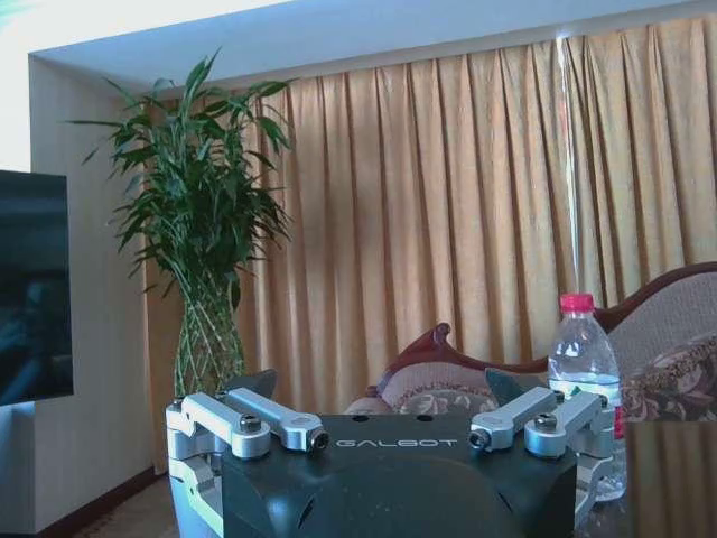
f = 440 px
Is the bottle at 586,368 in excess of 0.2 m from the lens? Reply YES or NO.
YES
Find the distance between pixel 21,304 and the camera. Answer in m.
1.74 m
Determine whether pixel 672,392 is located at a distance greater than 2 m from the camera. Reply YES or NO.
NO
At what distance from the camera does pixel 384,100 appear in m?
2.50 m
